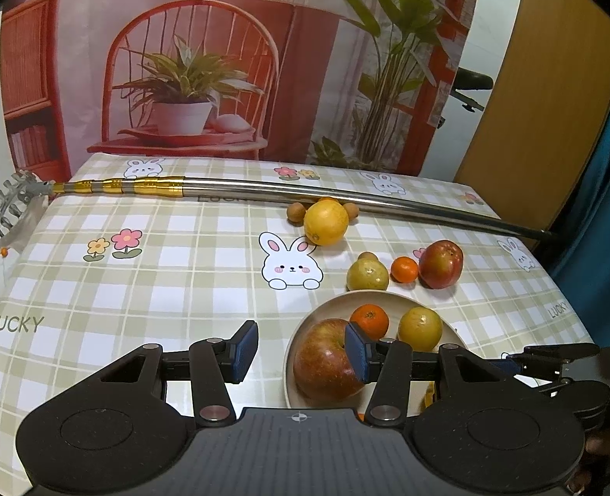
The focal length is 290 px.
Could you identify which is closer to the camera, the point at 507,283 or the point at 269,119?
the point at 507,283

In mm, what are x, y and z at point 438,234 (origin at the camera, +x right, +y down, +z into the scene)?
(230, -24, 462)

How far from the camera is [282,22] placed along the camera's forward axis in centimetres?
49.5

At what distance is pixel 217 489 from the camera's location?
0.035m

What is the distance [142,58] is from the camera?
1.510 ft

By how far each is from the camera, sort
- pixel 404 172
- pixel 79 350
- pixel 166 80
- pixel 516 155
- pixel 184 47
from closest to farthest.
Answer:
pixel 79 350 < pixel 184 47 < pixel 166 80 < pixel 516 155 < pixel 404 172

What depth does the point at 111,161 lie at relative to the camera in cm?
44.9

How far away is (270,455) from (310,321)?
213 mm

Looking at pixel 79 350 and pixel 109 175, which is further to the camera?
pixel 109 175

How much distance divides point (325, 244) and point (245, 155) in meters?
0.461

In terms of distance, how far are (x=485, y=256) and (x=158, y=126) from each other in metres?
0.756

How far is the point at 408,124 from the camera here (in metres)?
0.750

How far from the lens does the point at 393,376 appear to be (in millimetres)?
77

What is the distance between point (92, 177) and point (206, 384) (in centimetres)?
50.1

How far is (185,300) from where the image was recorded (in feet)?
0.890

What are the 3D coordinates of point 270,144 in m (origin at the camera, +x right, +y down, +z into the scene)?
(-0.090, -0.269, 0.718)

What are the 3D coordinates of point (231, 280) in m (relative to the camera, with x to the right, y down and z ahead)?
(-0.079, 0.035, 0.304)

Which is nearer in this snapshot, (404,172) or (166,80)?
(166,80)

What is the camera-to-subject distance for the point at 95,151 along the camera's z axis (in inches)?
22.16

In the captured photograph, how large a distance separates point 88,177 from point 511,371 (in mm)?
645

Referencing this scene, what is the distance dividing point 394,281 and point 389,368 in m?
0.288

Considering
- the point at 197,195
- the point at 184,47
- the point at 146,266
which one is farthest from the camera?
the point at 184,47

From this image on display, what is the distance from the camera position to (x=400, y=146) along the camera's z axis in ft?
2.601
